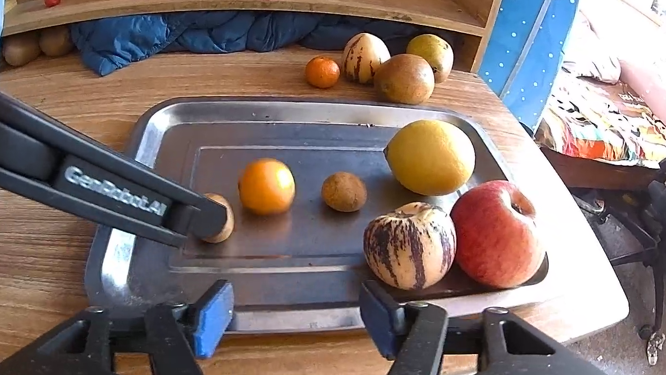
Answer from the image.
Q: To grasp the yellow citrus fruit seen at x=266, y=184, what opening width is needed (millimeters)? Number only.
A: 35
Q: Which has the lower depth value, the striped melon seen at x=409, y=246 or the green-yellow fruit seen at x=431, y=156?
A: striped melon
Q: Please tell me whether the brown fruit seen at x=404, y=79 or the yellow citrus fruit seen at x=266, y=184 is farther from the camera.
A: brown fruit
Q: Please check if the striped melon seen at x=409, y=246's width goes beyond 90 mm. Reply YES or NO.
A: NO
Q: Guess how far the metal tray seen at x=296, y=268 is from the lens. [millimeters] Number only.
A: 210
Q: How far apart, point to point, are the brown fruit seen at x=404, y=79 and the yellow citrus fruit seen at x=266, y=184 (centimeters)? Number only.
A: 17.7
